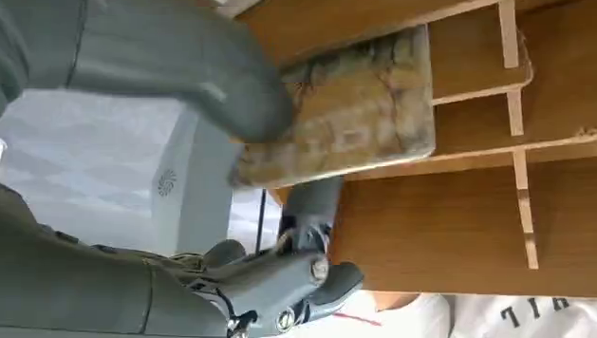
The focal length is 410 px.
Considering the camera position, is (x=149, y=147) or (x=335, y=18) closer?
(x=335, y=18)

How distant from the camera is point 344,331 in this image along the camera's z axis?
3976mm

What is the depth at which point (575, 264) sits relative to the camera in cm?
17.7

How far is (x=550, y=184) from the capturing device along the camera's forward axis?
192mm

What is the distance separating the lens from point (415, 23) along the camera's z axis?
0.11 metres

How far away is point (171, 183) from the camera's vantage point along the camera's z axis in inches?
48.61

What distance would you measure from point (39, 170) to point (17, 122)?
31.65 inches

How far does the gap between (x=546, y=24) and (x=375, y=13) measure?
69 mm

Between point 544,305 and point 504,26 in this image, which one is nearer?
point 504,26

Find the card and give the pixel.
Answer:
(363, 107)

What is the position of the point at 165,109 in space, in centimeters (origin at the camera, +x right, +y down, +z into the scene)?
(-59.2, -26.4, 179.5)

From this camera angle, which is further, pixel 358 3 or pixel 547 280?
pixel 547 280

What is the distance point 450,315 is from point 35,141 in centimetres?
235.6

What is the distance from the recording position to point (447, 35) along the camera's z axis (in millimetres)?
130

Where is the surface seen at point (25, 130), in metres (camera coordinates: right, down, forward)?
(-1.458, -0.206, 2.090)

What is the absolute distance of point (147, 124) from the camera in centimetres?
195.0

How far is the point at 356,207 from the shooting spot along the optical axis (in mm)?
231

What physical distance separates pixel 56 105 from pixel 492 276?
6.738 feet
